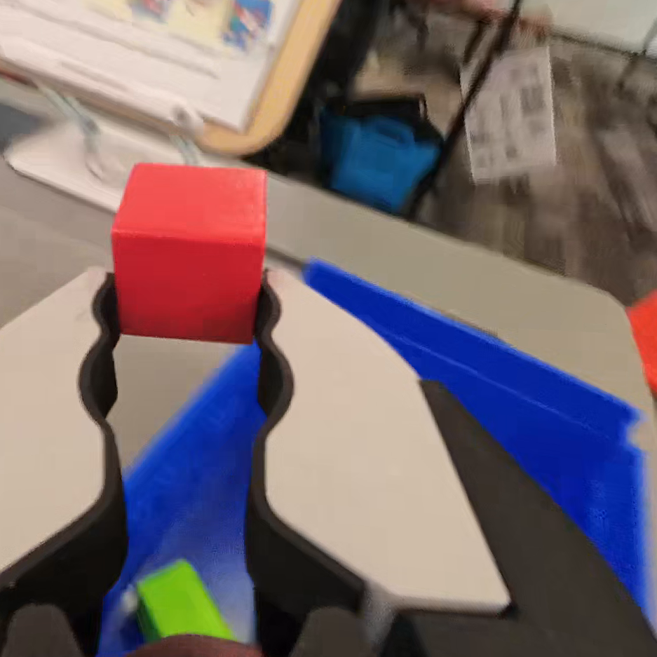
Q1. the surface at (x=183, y=444) further than 15 centimeters from cam
A1. Yes.

Q2. the surface at (x=3, y=12) further than 20 centimeters from cam
A2. Yes.

Q3. the surface at (x=209, y=281) further than 22 centimeters from cam
A3. No.

Q4. the surface at (x=447, y=148) further than 100 centimeters from cam
A4. Yes.

Q5. the surface at (x=651, y=282) further than 110 centimeters from cam
A5. Yes.

Q6. the surface at (x=104, y=561) further than 20 centimeters from cam
A6. No.

Q7. What's the length of the vector from the surface at (x=3, y=12) to the surface at (x=183, y=444)? Give it in cm.
A7. 44.3 centimeters.

Q8. What distance is the surface at (x=322, y=537) from the camera at? Give it in cm.
A8. 7.1 centimeters.

